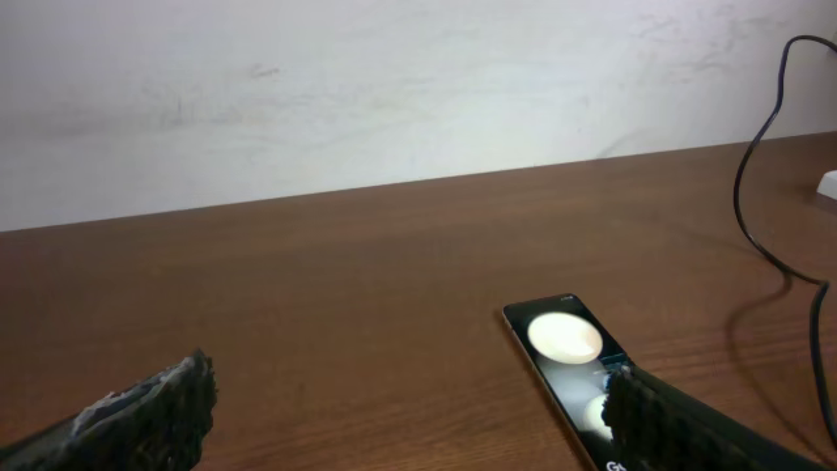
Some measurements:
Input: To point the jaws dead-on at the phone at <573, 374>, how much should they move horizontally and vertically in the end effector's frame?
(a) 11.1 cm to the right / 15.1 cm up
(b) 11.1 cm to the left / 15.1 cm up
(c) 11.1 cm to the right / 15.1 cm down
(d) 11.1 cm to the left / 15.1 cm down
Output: (c) 11.1 cm to the right / 15.1 cm down
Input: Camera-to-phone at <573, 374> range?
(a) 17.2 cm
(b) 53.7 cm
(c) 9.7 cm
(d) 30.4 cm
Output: (d) 30.4 cm
